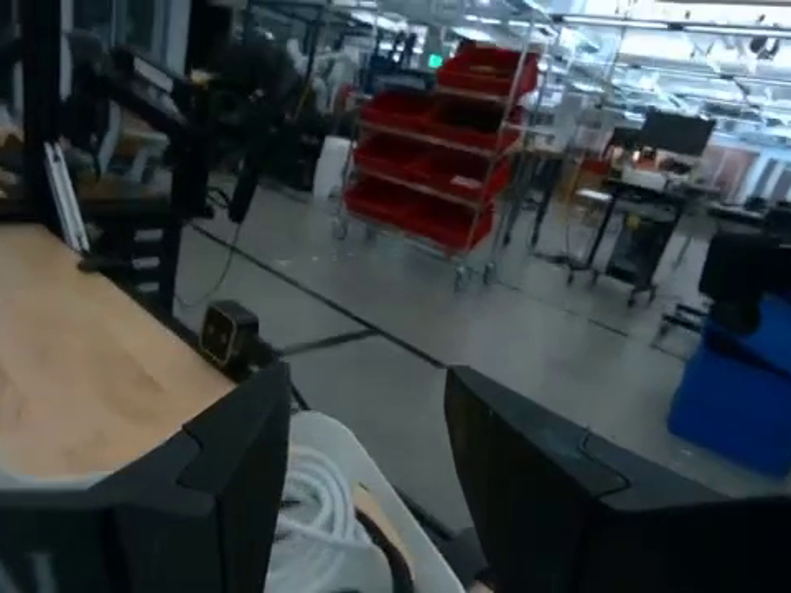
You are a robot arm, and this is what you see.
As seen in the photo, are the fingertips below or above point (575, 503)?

Above.

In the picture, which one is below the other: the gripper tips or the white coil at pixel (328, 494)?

The white coil at pixel (328, 494).

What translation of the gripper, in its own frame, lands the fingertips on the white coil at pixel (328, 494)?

1.1 centimeters to the left, then 8.6 centimeters down, then 7.3 centimeters forward.

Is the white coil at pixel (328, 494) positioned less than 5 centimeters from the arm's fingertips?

No.

